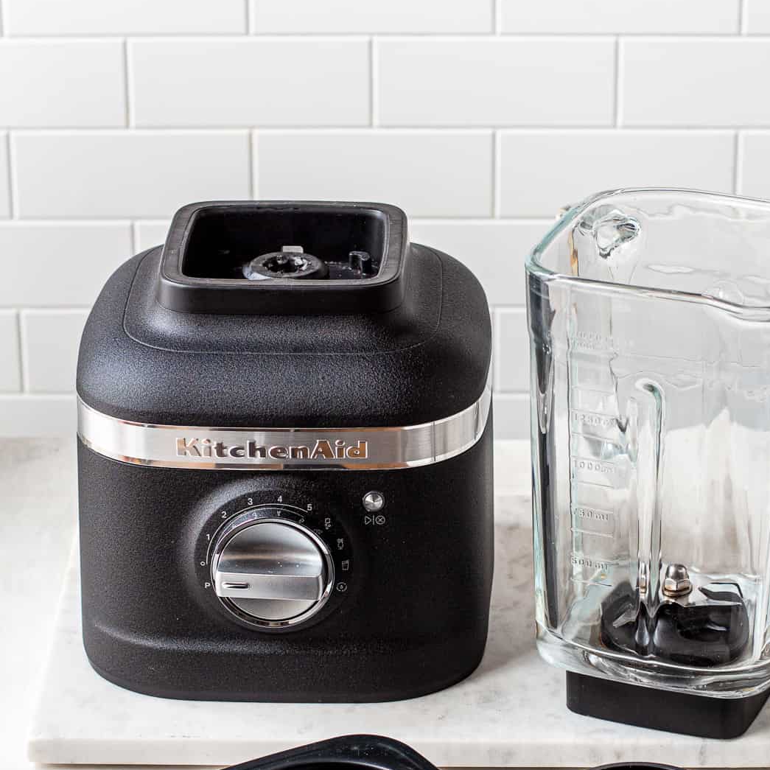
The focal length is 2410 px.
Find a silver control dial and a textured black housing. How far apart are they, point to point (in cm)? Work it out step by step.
Silver control dial: pixel (270, 568), depth ≈ 110.7 cm
Textured black housing: pixel (288, 387), depth ≈ 109.6 cm
Gap across the image ≈ 8.3 cm
Depth gap = 110.7 - 109.6 = 1.1 cm
Total distance = √(gap across the image² + depth gap²) = √(8.3² + 1.1²) = 8.4 cm
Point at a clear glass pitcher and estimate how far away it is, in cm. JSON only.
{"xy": [681, 447], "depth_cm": 111.5}
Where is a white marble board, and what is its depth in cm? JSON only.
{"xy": [426, 723], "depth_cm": 113.2}
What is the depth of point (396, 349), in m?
1.109
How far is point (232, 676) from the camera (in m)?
1.141
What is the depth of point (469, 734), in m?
1.121
